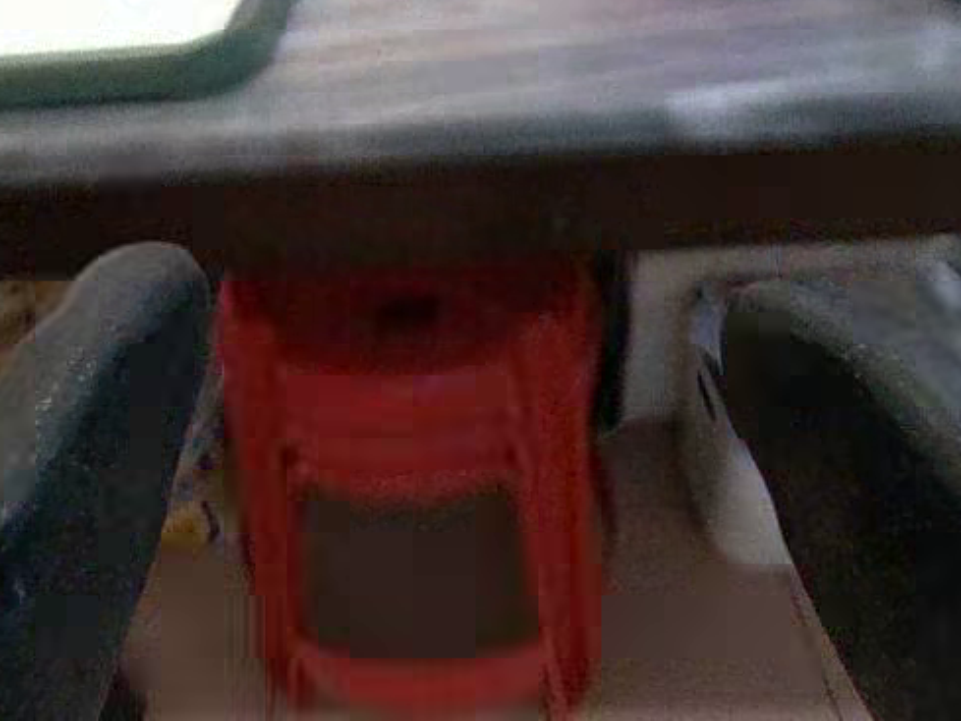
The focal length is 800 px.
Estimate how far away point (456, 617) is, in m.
0.766
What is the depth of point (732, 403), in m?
0.099
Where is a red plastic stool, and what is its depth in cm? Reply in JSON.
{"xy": [409, 388], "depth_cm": 55.3}
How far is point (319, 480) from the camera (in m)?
0.600
